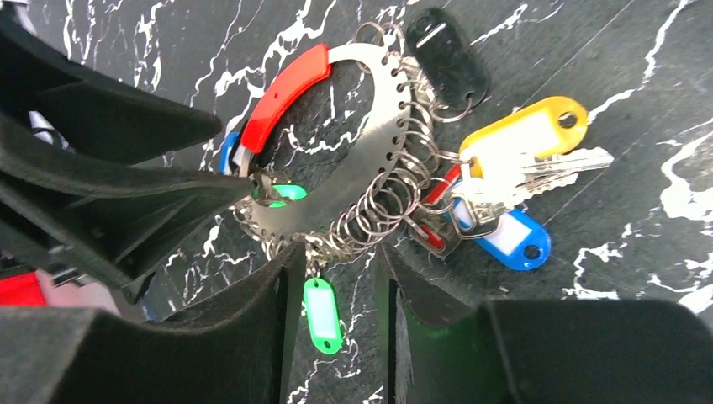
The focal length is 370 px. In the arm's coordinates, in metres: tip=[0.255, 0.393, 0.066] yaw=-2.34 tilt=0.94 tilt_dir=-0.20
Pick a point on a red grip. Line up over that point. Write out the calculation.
Red grip: at (308, 71)
Spot straight below the gripper: (390, 231)
Gap right in the picture: about -0.049 m
Gap up in the picture: about 0.084 m
Picture right, in the arm's axes = (cos(yaw), sin(yaw)) = (cos(-2.34), sin(-2.34)) = (-0.696, -0.718)
Picture up, in the arm's axes = (-sin(yaw), cos(yaw)) = (0.718, -0.696)
Move = gap right * picture right + gap up * picture up = -0.049 * (-0.696, -0.718) + 0.084 * (0.718, -0.696) = (0.094, -0.023) m
Goal = tip + move = (0.255, 0.393) + (0.094, -0.023) = (0.349, 0.370) m
Length of the move = sqrt(0.094^2 + (-0.023)^2) = 0.097 m
Lined up already (within 0.02 m)? 0.097 >= 0.02, so no
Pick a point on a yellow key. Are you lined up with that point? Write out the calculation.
Yellow key: at (543, 130)
Spot straight below the gripper: (390, 231)
Gap right in the picture: about 0.067 m
Gap up in the picture: about 0.046 m
Picture right, in the arm's axes = (cos(yaw), sin(yaw)) = (cos(-2.34), sin(-2.34)) = (-0.696, -0.718)
Picture up, in the arm's axes = (-sin(yaw), cos(yaw)) = (0.718, -0.696)
Move = gap right * picture right + gap up * picture up = 0.067 * (-0.696, -0.718) + 0.046 * (0.718, -0.696) = (-0.014, -0.080) m
Goal = tip + move = (0.255, 0.393) + (-0.014, -0.080) = (0.241, 0.313) m
Length of the move = sqrt((-0.014)^2 + (-0.080)^2) = 0.081 m
Lined up (within 0.02 m)? 0.081 >= 0.02, so no
